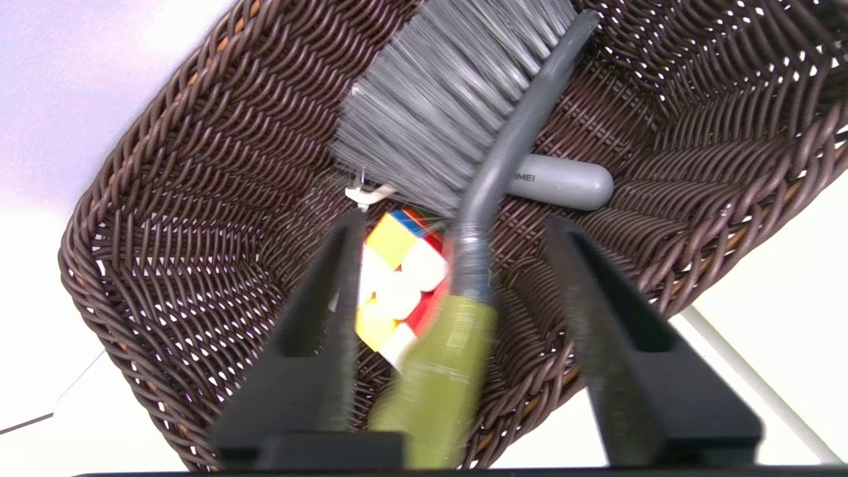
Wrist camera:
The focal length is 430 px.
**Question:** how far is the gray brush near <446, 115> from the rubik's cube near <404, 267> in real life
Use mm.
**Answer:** 68

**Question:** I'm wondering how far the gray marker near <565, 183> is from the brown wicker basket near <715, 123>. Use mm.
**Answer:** 64

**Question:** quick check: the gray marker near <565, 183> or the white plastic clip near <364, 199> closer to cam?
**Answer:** gray marker

